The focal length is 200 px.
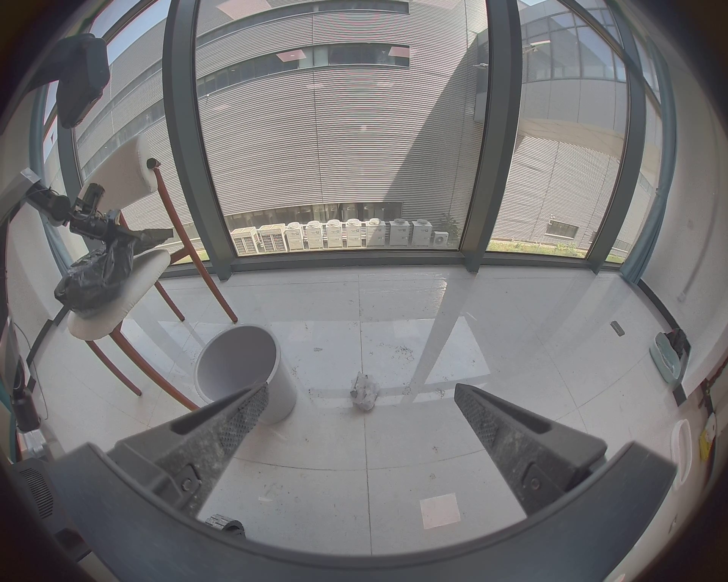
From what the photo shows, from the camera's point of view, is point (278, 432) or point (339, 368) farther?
point (339, 368)

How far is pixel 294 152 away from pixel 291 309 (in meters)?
0.717

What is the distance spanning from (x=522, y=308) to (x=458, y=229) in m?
0.557

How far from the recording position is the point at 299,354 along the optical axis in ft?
2.188

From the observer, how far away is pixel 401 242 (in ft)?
3.599

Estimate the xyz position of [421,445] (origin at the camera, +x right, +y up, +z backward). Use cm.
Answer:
(16.0, -42.1, -44.2)

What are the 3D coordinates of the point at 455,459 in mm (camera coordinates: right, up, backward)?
(251, -455, -401)

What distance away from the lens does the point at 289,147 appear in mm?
737

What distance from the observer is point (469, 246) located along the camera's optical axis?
99.8 centimetres

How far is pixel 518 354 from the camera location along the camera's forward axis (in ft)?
2.055

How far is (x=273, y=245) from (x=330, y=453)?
3.474 ft

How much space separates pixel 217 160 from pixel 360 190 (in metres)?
0.748

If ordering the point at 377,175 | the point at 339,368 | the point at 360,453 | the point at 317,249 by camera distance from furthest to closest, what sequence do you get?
the point at 317,249 > the point at 377,175 > the point at 339,368 > the point at 360,453

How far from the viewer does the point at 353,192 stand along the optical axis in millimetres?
901

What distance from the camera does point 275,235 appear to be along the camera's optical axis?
1042 mm

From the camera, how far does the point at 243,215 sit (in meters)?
0.942

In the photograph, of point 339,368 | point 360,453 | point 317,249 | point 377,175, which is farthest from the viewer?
point 317,249

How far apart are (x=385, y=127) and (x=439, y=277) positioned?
774mm

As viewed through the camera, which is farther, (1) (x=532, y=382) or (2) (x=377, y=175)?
(2) (x=377, y=175)

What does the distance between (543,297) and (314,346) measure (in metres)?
1.233

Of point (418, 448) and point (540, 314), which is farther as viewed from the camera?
point (540, 314)

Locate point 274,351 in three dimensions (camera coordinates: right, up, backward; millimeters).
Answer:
(-229, -153, -470)

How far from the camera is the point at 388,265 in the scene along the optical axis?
109.2 centimetres
